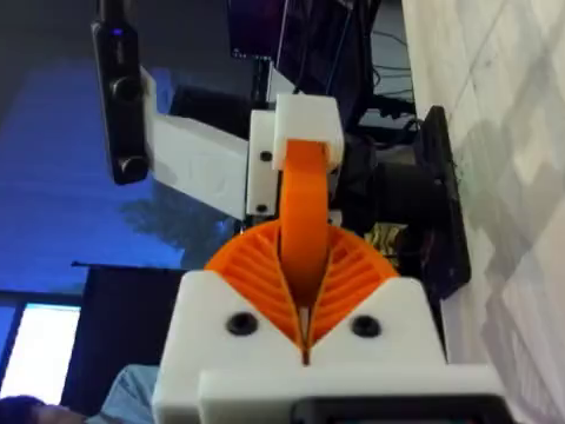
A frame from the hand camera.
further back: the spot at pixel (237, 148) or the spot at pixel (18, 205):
spot at pixel (18, 205)
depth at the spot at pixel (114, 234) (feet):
7.7
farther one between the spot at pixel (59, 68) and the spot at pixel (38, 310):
spot at pixel (59, 68)
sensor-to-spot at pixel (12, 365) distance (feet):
7.1
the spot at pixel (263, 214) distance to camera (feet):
1.0
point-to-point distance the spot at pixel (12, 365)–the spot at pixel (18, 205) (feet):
2.7
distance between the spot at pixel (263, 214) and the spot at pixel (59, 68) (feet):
9.3
